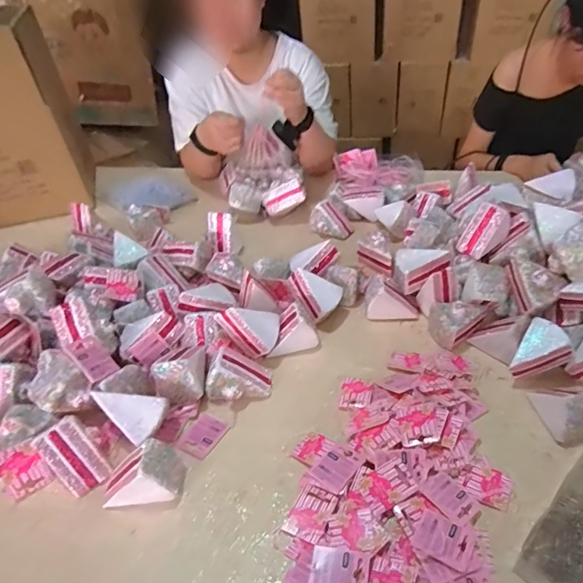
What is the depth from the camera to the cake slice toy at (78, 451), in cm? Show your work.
Opposite edges: (54, 425), (95, 489)
Actual size across the line of sight ≈ 9.4 cm
Size in the image = sqrt((95 - 54)^2 + (489 - 425)^2) = 76 px
Focal length ≈ 440 px
Distance from the camera = focal length * actual size / size in the image = 440 * 9.4 / 76 = 54.4 cm
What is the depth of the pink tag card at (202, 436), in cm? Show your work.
Opposite edges: (215, 416), (189, 455)
Actual size across the line of sight ≈ 6.3 cm
Size in the image = sqrt((215 - 189)^2 + (455 - 416)^2) = 47 px
Distance from the camera = focal length * actual size / size in the image = 440 * 6.3 / 47 = 59.0 cm
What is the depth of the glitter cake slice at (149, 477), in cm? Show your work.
Opposite edges: (108, 483), (184, 483)
Actual size across the line of sight ≈ 9.0 cm
Size in the image = 184 - 108 = 76 px
Distance from the camera = focal length * actual size / size in the image = 440 * 9.0 / 76 = 52.1 cm
